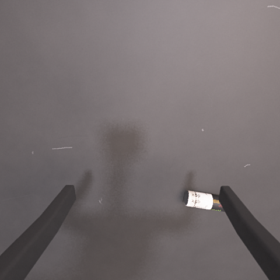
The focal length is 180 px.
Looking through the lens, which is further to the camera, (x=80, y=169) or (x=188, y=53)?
(x=80, y=169)

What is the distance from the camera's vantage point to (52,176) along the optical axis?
7.09 inches

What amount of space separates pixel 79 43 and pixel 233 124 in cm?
13.6

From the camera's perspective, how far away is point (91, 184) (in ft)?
0.594

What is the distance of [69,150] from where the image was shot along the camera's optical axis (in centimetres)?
16.8

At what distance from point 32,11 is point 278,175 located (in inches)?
9.44

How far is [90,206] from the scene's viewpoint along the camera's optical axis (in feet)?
0.627

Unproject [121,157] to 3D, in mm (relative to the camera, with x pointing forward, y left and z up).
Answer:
(168, 17, -16)

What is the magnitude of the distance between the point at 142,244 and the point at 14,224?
0.144 metres

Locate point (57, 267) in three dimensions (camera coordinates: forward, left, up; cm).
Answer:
(23.0, 10.1, -15.8)

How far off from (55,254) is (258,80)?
0.905ft

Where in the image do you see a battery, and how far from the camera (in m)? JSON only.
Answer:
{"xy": [202, 201], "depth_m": 0.165}

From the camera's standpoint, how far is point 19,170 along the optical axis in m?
0.180

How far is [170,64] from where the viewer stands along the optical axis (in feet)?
0.449

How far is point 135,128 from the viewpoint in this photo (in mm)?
157

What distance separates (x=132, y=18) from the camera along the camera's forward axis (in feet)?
0.418
